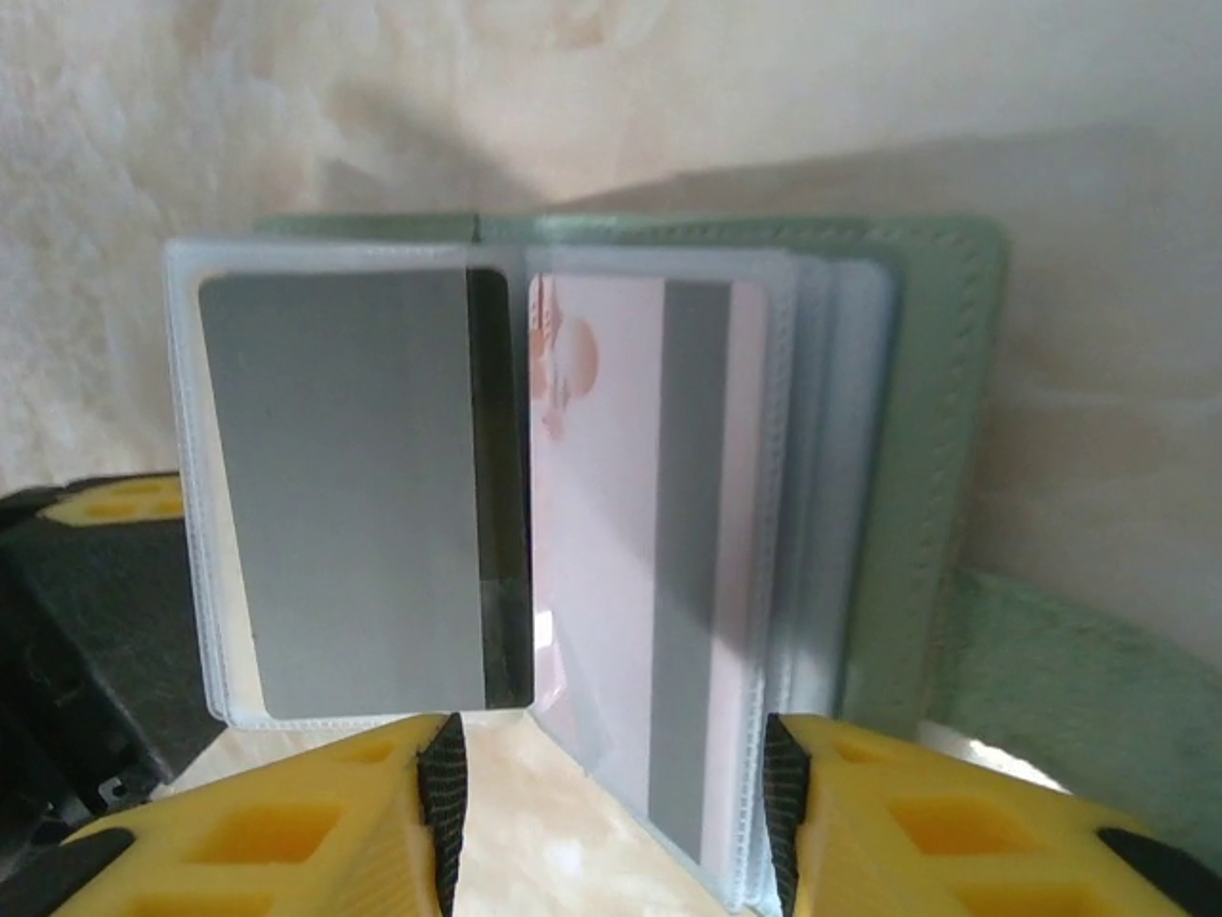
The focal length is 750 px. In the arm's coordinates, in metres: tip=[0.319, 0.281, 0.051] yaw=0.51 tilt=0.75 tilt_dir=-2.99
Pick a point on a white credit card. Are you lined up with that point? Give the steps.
White credit card: at (611, 535)
Where the gripper would land if lowered straight down: (694, 698)
Gap right in the picture ≈ -0.017 m
Gap up in the picture ≈ 0.020 m
Picture right, in the arm's axes = (cos(yaw), sin(yaw)) = (cos(0.51), sin(0.51)) = (0.873, 0.488)
Picture up, in the arm's axes = (-sin(yaw), cos(yaw)) = (-0.488, 0.873)
Move = gap right · picture right + gap up · picture up = -0.017 · (0.873, 0.488) + 0.020 · (-0.488, 0.873) = (-0.025, 0.009) m
Goal = tip + move = (0.319, 0.281) + (-0.025, 0.009) = (0.294, 0.290) m
Length of the move = √((-0.025)² + 0.009²) = 0.027 m
Lined up (within 0.02 m)? 0.027 ≥ 0.02, so no
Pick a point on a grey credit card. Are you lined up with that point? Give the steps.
Grey credit card: at (344, 497)
Where the gripper would land if lowered straight down: (694, 698)
Gap right in the picture ≈ -0.064 m
Gap up in the picture ≈ 0.022 m
Picture right, in the arm's axes = (cos(yaw), sin(yaw)) = (cos(0.51), sin(0.51)) = (0.873, 0.488)
Picture up, in the arm's axes = (-sin(yaw), cos(yaw)) = (-0.488, 0.873)
Move = gap right · picture right + gap up · picture up = -0.064 · (0.873, 0.488) + 0.022 · (-0.488, 0.873) = (-0.067, -0.012) m
Goal = tip + move = (0.319, 0.281) + (-0.067, -0.012) = (0.252, 0.269) m
Length of the move = √((-0.067)² + (-0.012)²) = 0.068 m
Lined up (within 0.02 m)? 0.068 ≥ 0.02, so no
